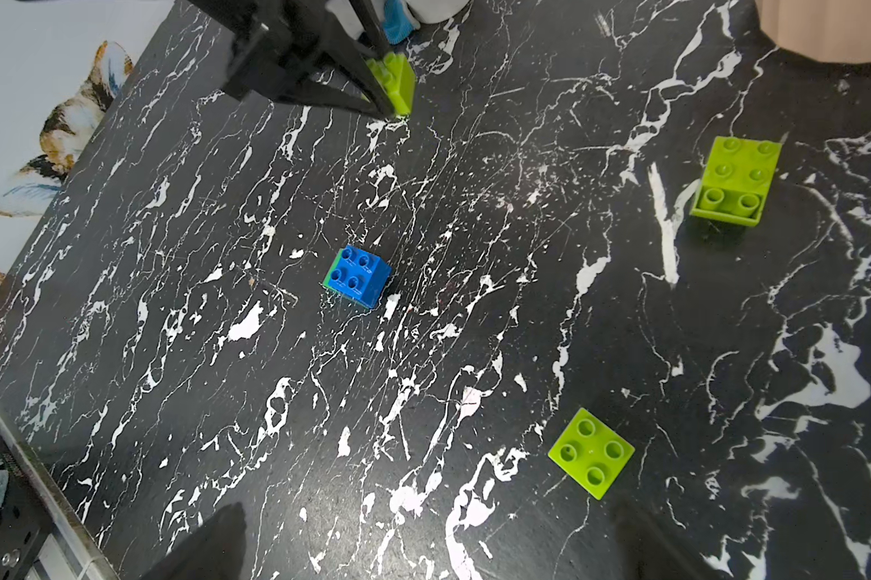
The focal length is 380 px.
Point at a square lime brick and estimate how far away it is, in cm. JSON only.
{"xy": [591, 453], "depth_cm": 20.0}
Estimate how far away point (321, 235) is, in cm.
34.4
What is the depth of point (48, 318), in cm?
47.1
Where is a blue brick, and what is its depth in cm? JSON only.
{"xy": [359, 273], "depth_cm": 28.4}
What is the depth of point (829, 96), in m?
0.227
